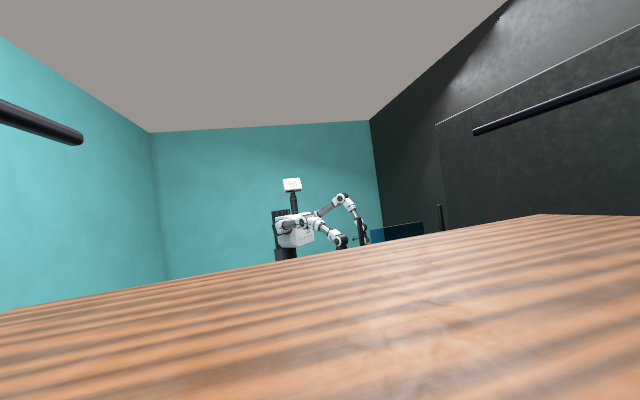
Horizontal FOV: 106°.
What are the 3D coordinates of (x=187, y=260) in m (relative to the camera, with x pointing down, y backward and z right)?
(0.810, -3.260, -1.774)

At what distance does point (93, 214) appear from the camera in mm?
1984

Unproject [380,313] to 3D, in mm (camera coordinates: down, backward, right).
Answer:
(125, -269, 67)

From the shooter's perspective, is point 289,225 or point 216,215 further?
point 216,215

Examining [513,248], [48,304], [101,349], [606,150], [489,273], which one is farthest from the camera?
[606,150]

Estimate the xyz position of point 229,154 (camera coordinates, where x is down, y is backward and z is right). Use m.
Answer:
(-0.640, -3.424, -1.272)

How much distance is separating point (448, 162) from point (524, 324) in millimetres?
1814

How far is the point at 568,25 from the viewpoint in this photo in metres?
1.369

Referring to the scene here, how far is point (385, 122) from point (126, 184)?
3.194 meters

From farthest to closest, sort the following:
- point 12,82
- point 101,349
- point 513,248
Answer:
point 12,82 > point 513,248 > point 101,349

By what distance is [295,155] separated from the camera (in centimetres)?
362.6

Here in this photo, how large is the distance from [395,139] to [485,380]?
3321mm

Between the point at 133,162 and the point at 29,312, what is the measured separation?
9.254 feet

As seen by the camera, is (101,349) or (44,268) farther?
(44,268)

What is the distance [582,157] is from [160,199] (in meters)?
3.902

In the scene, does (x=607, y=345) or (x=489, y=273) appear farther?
(x=489, y=273)

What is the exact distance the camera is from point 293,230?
6.547 feet

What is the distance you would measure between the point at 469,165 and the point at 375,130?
7.435ft

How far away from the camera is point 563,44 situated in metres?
1.401

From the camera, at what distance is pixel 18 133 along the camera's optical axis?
1446 millimetres

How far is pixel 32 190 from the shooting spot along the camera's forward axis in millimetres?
1487

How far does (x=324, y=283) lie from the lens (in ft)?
1.284

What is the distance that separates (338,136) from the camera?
12.411 ft
